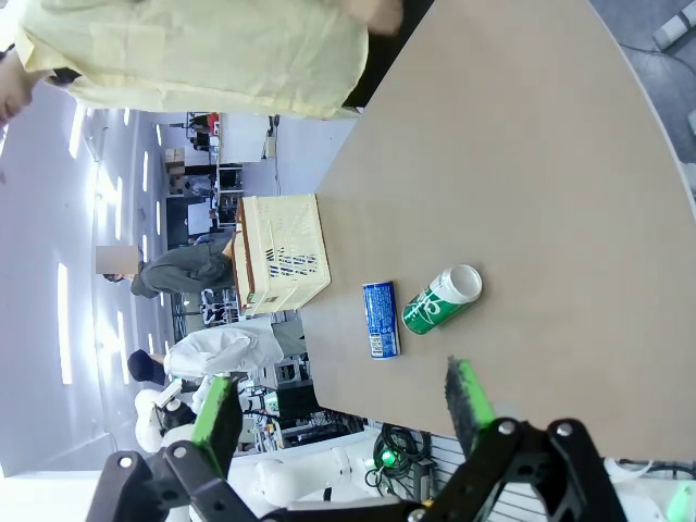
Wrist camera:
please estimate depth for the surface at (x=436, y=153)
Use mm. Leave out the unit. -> 519
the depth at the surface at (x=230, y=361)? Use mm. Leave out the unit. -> 2058
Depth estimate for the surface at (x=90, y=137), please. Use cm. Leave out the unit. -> 368.8
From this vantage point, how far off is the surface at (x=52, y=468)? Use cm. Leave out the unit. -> 204.8
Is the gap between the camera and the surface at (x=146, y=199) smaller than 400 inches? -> yep
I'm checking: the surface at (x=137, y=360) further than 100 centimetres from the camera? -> yep
